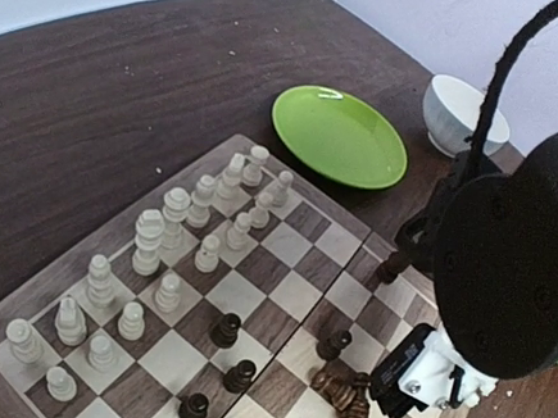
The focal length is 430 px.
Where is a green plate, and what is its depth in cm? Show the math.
Pixel: (330, 128)
Endpoints: (278, 99), (403, 174)
Apparent span = √((403 - 278)² + (174 - 99)²) = 146 px
True span ≈ 15.0 cm
Distance = focal length · true span / apparent span = 430 · 15.0 / 146 = 44.2 cm
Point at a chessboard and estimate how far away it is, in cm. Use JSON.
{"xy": [304, 278], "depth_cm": 30.0}
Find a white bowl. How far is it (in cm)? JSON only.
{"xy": [454, 121], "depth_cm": 42.4}
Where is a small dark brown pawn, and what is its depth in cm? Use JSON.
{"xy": [223, 332], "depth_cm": 24.7}
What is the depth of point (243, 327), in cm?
26.8
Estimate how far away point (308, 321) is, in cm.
28.0
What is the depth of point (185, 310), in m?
0.266
